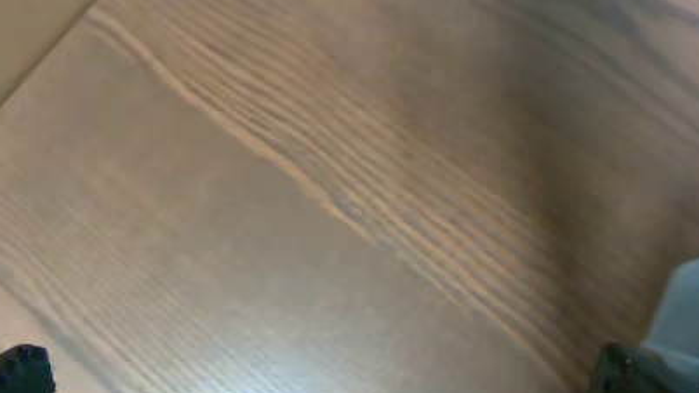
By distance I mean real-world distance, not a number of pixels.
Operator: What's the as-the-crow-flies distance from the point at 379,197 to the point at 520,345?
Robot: Approx. 0.136 m.
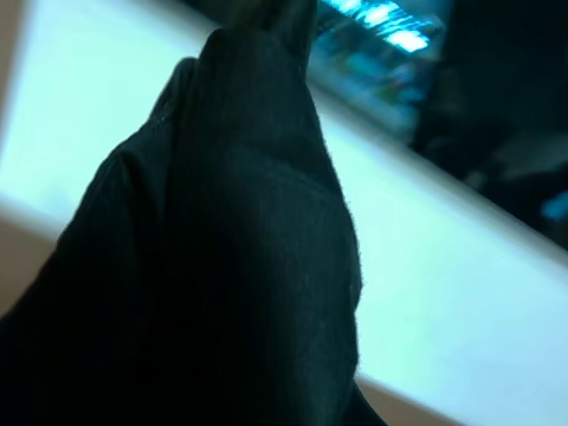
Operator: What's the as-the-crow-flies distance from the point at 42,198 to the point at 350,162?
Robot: Approx. 0.461 m.
